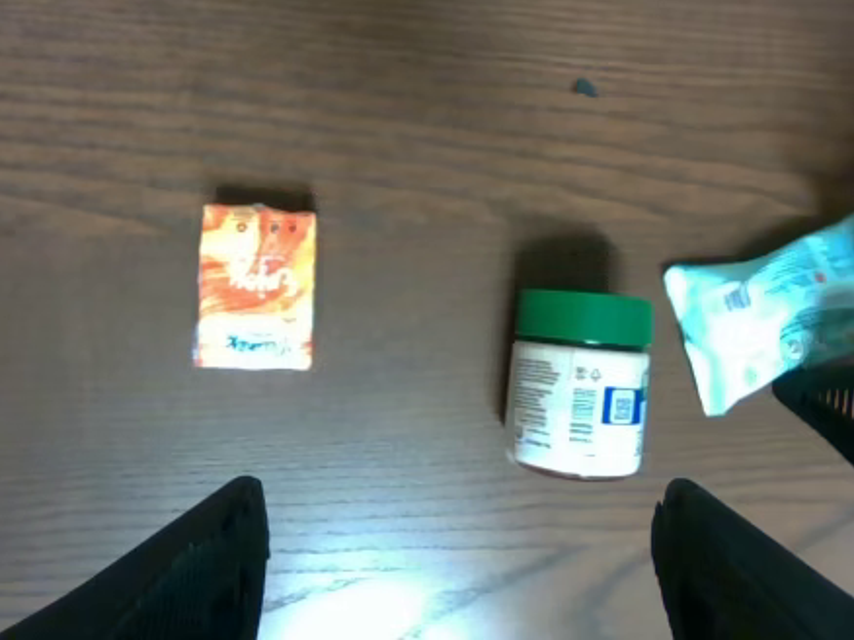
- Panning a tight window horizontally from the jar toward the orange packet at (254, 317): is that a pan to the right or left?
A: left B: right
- A
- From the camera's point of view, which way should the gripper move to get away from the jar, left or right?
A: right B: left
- B
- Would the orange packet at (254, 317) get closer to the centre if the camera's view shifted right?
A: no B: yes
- A
